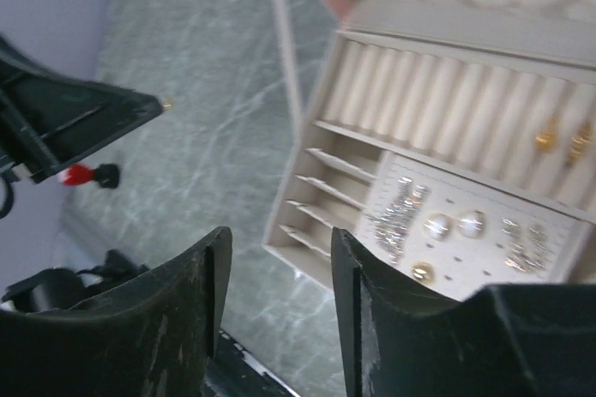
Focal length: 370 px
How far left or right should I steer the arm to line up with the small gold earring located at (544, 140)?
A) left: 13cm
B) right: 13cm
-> B
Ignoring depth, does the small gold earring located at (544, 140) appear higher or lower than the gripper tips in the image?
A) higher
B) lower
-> A
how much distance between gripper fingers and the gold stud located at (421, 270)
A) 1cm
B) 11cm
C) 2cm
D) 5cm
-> B
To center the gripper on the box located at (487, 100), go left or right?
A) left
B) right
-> B
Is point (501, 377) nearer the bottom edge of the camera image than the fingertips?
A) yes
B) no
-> A
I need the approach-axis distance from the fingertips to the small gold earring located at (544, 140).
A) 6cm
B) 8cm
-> A
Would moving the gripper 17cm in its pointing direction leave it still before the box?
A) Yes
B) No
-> B
